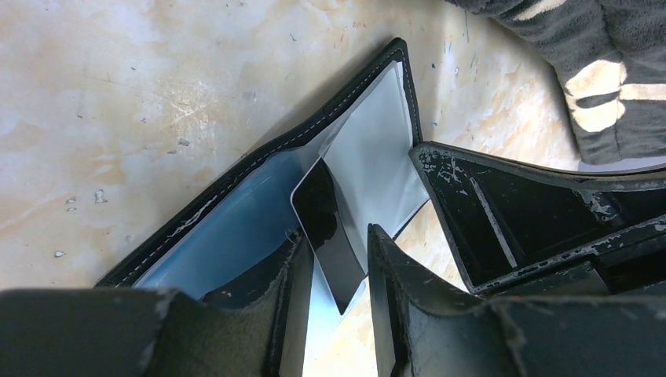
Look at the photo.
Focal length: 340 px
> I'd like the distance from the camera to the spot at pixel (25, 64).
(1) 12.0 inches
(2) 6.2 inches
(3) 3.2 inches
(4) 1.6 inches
(3) 3.2 inches
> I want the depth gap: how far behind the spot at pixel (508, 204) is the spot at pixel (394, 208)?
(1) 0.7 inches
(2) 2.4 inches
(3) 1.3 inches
(3) 1.3 inches
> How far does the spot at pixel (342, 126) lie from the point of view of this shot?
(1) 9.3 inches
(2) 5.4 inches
(2) 5.4 inches
